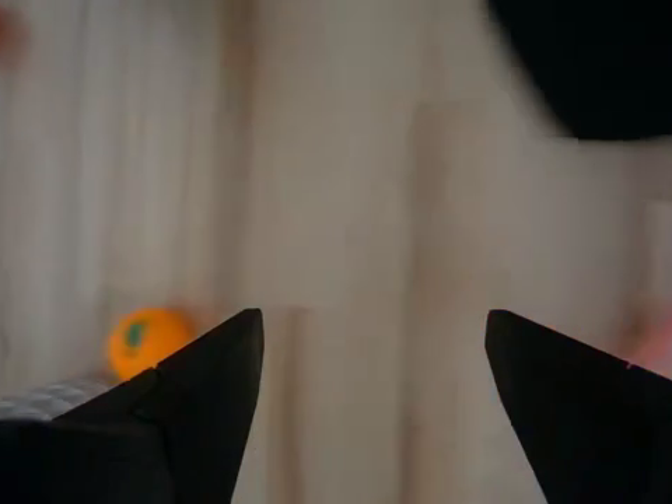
Along the gripper frame's vertical axis, how far is the small orange fruit at (146,342) from where the gripper points (mm)? Roughly is fine. Answer: down: 96
Is the tool tip left of the small orange fruit at (146,342)? Write 1 for yes and 0 for no. Answer: 0
How far forward is the small orange fruit at (146,342), measured from the fingertips along where the gripper points (mm)? Roughly is fine. Leave out the unit. Answer: 157
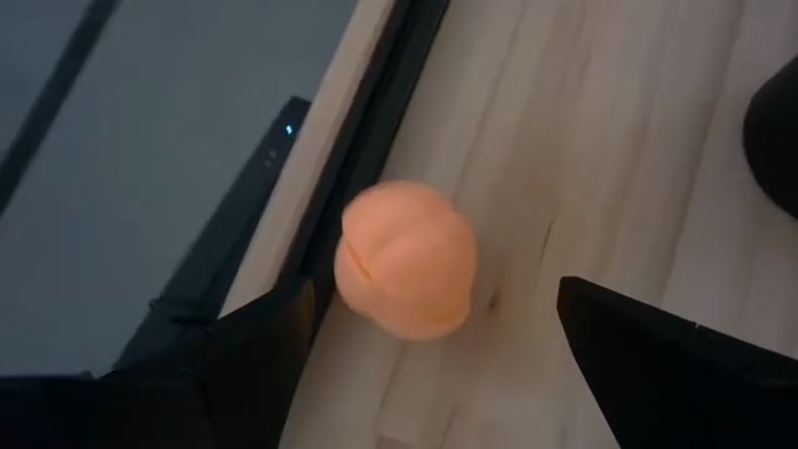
Along the gripper frame's vertical axis, how far is the peach-coloured toy fruit at (405,255) from where the gripper points (mm)? Roughly is fine. Answer: up: 4
How far forward is the peach-coloured toy fruit at (405,255), measured from the fingertips along where the gripper points (mm)? Roughly is fine. Leave out the unit. Answer: 21
